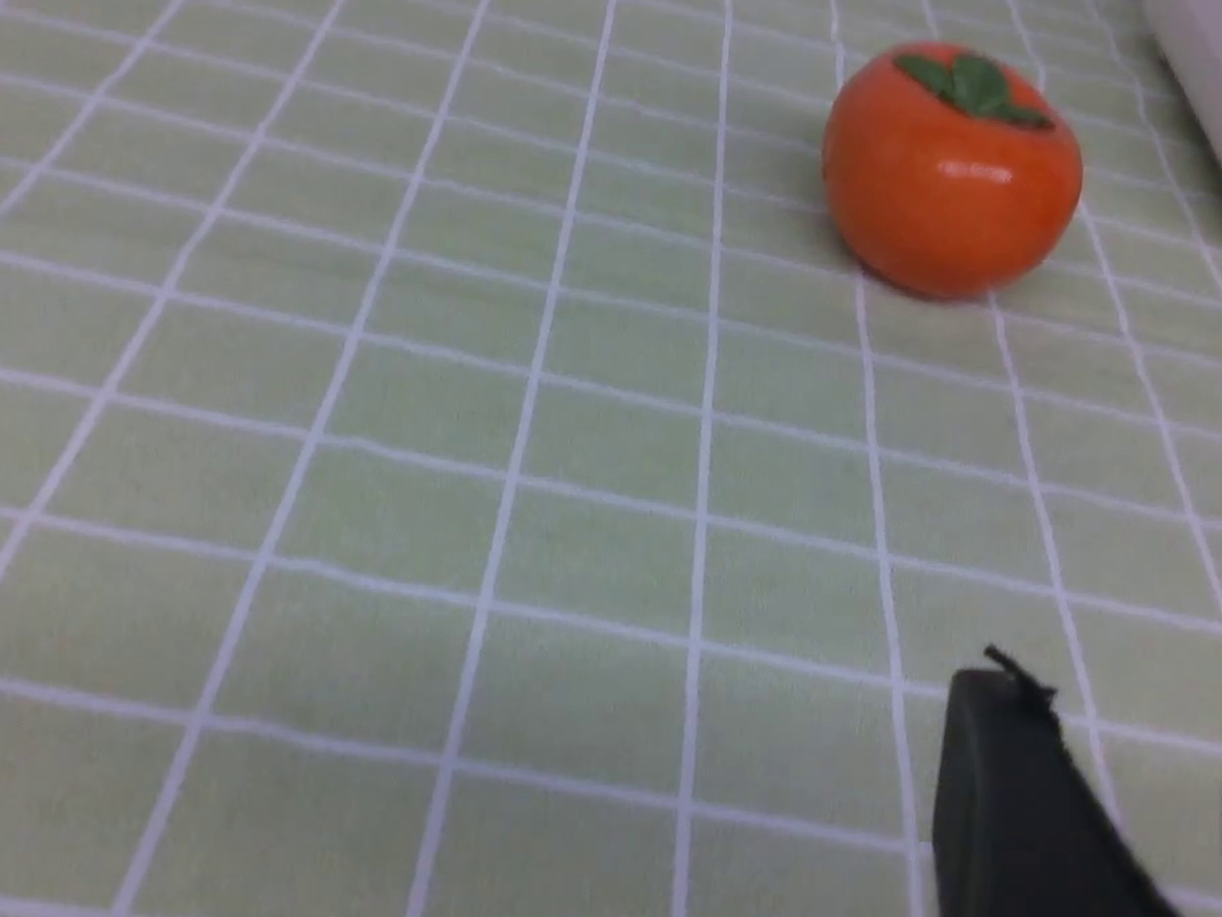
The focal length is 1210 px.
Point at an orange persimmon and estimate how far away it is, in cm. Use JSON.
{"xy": [950, 147], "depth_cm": 35.3}
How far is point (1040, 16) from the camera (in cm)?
59.4
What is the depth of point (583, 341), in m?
0.334
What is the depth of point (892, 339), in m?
0.370
